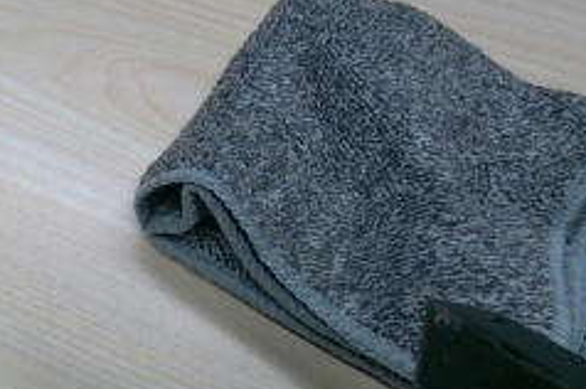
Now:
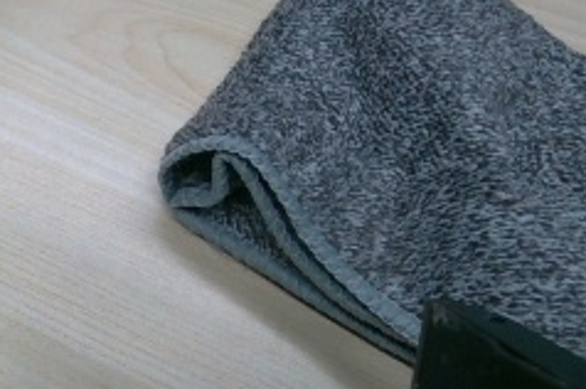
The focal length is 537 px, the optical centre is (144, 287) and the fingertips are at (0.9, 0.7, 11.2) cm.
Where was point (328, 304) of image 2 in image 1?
[293, 320]
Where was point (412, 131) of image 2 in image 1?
[367, 159]
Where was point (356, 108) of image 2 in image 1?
[318, 138]
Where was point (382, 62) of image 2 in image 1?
[340, 95]
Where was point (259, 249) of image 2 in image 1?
[229, 271]
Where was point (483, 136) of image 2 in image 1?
[430, 163]
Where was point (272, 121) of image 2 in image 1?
[236, 153]
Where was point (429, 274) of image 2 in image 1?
[383, 291]
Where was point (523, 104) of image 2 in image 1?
[473, 130]
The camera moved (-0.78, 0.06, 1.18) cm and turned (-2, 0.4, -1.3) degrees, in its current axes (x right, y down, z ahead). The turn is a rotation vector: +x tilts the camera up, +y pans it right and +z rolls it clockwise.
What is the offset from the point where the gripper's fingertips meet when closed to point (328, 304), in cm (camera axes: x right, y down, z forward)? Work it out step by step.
In image 1: (293, 320)
Lens distortion: small
With the camera's turn undone = (293, 320) rotated by (2, -0.4, 1.3) degrees = (288, 304)
Disparity in x = 288 − 328 = -40 px
Pixels from centre = 288 − 144 = 144 px
Depth = (focal length × move right − pixels from centre × move ahead) / disparity = (537 × (-0.78) − 144 × 1.18) / (-40) = (-418.86 − 169.92) / (-40) = -588.78 / (-40) = 14.7 cm
Right of the camera = (x − centre x) × depth / focal length = (328 − 144) × 14.7 / 537 = 5.0 cm
Down from the camera = (y − centre y) × depth / focal length = (304 − 287) × 14.7 / 537 = 0.5 cm
Offset = (right, down, depth) − fingertips = (5.0, 0.5, 14.7) − (0.9, 0.7, 11.2) = (4.1, -0.2, 3.5) cm
Would the fingertips close on that exact spot? no
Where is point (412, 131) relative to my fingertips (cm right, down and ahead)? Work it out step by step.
In image 1: (367, 159)
Lens distortion: small
With the camera's turn undone = (367, 159) rotated by (2, -0.4, 1.3) degrees = (368, 145)
Disparity in x = 368 − 412 = -44 px
Pixels from centre = 368 − 144 = 224 px
Depth = (focal length × move right − pixels from centre × move ahead) / disparity = (537 × (-0.78) − 224 × 1.18) / (-44) = (-418.86 − 264.32) / (-44) = -683.18 / (-44) = 15.5 cm
Right of the camera = (x − centre x) × depth / focal length = (412 − 144) × 15.5 / 537 = 7.7 cm
Down from the camera = (y − centre y) × depth / focal length = (131 − 287) × 15.5 / 537 = -4.5 cm
Offset = (right, down, depth) − fingertips = (7.7, -4.5, 15.5) − (0.9, 0.7, 11.2) = (6.8, -5.2, 4.3) cm
Would the fingertips close on that exact spot? no
